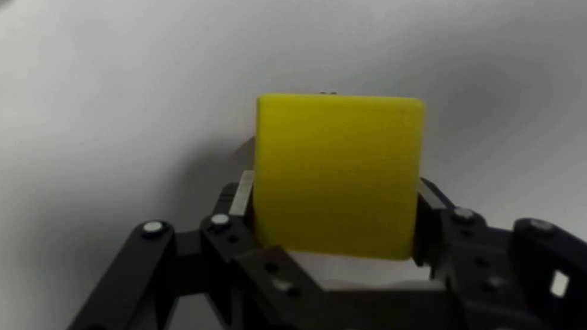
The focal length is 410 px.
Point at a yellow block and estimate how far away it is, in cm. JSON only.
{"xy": [335, 141], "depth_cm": 13.6}
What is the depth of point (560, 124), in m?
0.269
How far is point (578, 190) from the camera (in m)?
0.271
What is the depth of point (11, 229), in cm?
30.1
